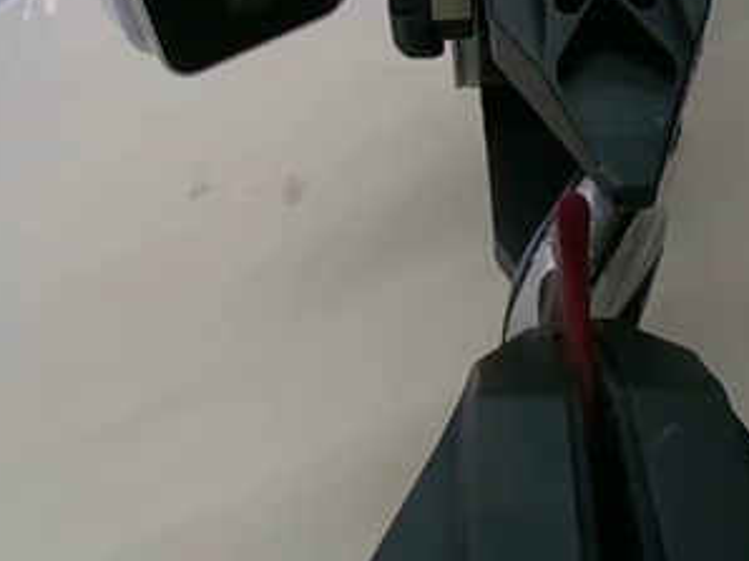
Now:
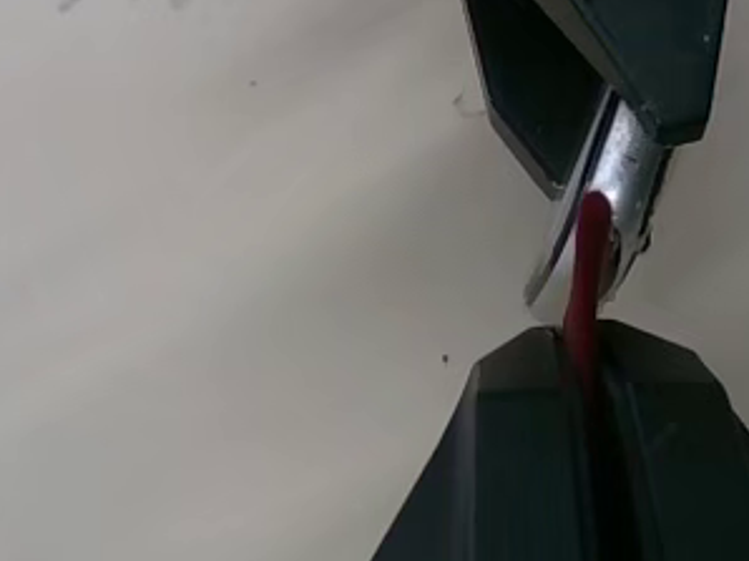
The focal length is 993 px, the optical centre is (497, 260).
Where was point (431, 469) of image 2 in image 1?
on the gripper
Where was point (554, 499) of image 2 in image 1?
on the gripper
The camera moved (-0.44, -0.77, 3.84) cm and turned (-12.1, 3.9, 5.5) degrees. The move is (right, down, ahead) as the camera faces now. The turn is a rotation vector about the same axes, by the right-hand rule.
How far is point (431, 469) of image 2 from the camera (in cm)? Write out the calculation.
In image 1: it moves with the camera, so can't triangulate
Depth by eye ≈ 7.7 cm
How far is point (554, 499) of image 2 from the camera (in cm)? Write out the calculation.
In image 1: it moves with the camera, so can't triangulate
Depth by eye ≈ 6.7 cm
